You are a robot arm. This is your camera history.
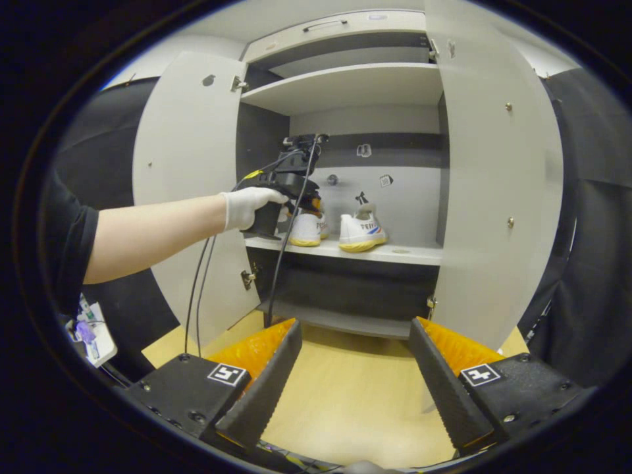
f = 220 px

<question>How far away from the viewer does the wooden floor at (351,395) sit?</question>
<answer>340 millimetres</answer>
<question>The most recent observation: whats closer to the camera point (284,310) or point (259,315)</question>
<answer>Point (284,310)</answer>
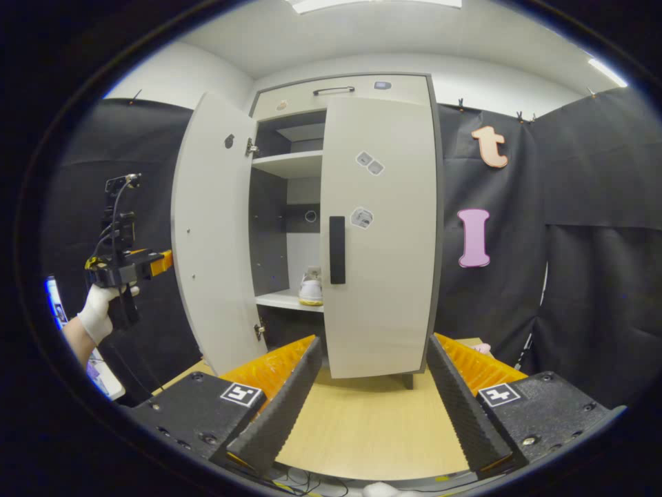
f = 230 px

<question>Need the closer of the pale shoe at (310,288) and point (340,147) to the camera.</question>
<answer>Point (340,147)</answer>
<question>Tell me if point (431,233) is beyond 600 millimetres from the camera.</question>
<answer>No</answer>
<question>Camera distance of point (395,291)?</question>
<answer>472 millimetres</answer>
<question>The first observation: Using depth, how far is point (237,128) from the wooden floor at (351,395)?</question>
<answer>771 millimetres</answer>
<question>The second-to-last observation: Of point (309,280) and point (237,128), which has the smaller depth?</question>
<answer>Point (237,128)</answer>
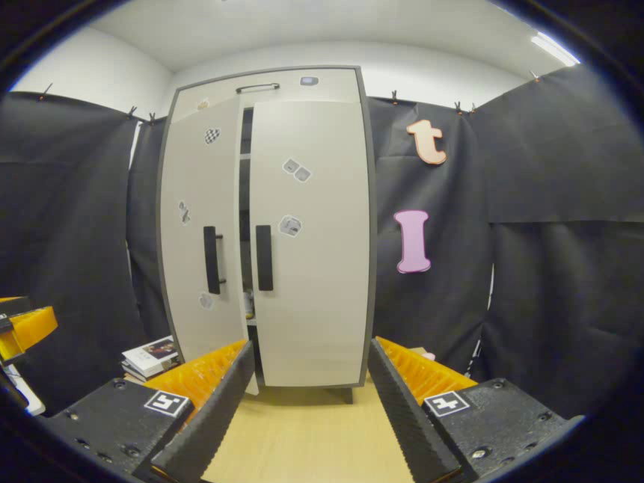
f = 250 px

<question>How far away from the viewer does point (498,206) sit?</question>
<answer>890 millimetres</answer>
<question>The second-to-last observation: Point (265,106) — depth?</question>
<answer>524 millimetres</answer>
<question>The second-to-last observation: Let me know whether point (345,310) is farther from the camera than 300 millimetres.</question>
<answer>Yes</answer>
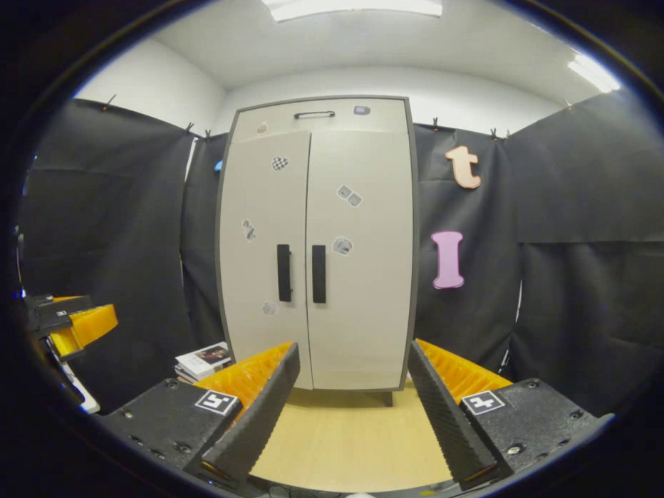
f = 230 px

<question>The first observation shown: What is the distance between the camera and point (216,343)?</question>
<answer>530 millimetres</answer>
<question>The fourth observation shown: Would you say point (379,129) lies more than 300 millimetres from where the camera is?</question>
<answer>Yes</answer>
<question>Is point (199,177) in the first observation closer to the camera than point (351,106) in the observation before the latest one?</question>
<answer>Yes</answer>
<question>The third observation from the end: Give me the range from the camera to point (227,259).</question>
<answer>509 millimetres</answer>
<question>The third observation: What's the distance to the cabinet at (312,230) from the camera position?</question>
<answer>485 millimetres</answer>
